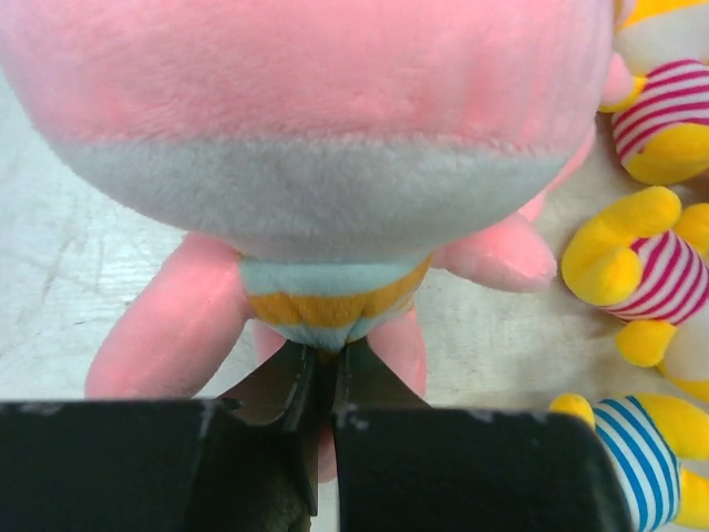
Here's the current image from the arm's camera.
(1) Q: distance between the spot at pixel (243, 358) and the spot at pixel (376, 364), in mm?
Solution: 208 mm
(2) Tell me how far into the scene the spot at pixel (174, 140) sits, measured from the camera. [mm]
Solution: 61 mm
(3) What's the distance to the spot at pixel (376, 364) from the camera position, in mm?
Solution: 96 mm
(4) Let me know the depth of the spot at pixel (243, 358). [mm]
Solution: 286 mm
(5) How far off is the spot at pixel (383, 380) from whoever took this picture, in mm?
Solution: 87 mm
